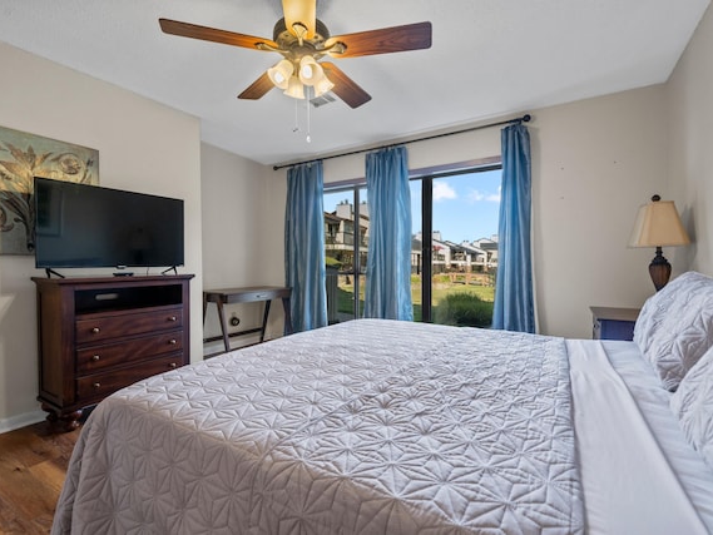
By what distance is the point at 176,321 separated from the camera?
8.87ft

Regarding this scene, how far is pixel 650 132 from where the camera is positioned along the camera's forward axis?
8.66 ft

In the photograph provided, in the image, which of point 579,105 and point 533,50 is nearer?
point 533,50

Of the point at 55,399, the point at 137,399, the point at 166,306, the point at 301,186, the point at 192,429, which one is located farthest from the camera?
the point at 301,186

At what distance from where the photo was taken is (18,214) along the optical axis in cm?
219

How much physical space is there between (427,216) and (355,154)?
1.12 metres

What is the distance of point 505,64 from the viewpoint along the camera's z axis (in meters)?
2.36

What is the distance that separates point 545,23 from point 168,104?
9.28 feet

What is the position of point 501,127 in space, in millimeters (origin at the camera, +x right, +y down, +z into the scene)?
(1308, -1266, 3150)

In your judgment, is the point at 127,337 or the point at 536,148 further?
the point at 536,148

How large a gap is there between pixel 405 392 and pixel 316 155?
368 centimetres

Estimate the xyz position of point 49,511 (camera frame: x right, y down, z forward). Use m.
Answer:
(-1.32, 1.05, 1.48)

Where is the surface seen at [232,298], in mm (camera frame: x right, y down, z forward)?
(-1268, 319, 3532)

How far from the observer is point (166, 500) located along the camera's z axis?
841mm

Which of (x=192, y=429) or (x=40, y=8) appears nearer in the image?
(x=192, y=429)

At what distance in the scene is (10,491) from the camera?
160 centimetres

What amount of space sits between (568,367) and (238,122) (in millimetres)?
3256

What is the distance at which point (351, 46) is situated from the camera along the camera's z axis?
1.73 metres

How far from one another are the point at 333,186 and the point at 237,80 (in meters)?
1.80

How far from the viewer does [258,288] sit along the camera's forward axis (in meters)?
4.11

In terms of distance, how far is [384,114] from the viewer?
3.13 metres

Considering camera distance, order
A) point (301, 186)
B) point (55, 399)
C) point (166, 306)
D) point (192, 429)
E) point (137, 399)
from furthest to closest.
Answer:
point (301, 186) → point (166, 306) → point (55, 399) → point (137, 399) → point (192, 429)

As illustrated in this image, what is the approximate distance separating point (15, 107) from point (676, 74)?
4.37 meters
